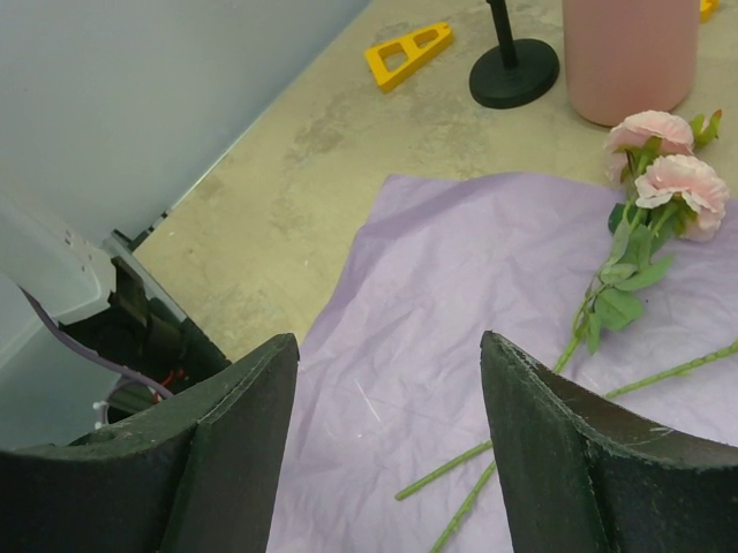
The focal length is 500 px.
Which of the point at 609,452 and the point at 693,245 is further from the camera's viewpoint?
the point at 693,245

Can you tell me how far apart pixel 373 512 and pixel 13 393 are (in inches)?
22.17

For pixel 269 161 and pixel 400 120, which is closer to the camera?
pixel 400 120

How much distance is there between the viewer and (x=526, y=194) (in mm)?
508

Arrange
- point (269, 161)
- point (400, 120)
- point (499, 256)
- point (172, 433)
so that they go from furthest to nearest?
point (269, 161), point (400, 120), point (499, 256), point (172, 433)

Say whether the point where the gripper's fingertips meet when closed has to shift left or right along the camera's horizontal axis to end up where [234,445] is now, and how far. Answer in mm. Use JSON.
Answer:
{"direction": "left", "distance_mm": 29}

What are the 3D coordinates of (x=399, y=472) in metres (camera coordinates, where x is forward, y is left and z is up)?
(0.433, -0.027, -0.172)

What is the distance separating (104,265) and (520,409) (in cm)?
48.3

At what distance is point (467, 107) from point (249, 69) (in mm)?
391

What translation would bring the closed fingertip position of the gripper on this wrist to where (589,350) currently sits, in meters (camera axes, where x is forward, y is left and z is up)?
(0.240, -0.171, -0.031)

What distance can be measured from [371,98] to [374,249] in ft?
0.905

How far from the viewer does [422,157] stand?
24.22 inches

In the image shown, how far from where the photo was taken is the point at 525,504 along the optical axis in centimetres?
9.8

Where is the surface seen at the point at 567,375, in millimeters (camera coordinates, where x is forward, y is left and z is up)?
(413, -168, -83)

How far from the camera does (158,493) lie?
6.3 cm

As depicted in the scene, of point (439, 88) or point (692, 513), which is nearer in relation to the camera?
point (692, 513)

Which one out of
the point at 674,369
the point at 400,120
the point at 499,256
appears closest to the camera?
the point at 674,369

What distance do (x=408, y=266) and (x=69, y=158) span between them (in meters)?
0.516

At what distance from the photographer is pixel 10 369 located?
72.6cm

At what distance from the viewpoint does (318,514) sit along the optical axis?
441 mm

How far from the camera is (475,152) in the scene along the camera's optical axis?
0.584 meters

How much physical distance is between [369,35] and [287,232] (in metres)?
0.376

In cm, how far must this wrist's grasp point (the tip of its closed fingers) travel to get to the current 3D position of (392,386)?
33.4

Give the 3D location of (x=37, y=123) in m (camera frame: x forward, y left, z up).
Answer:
(0.664, 0.429, 0.198)

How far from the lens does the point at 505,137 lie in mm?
577

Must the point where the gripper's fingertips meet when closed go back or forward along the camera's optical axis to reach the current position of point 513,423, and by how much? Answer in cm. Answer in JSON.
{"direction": "back", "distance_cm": 4.1}

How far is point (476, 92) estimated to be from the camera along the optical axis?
0.617 m
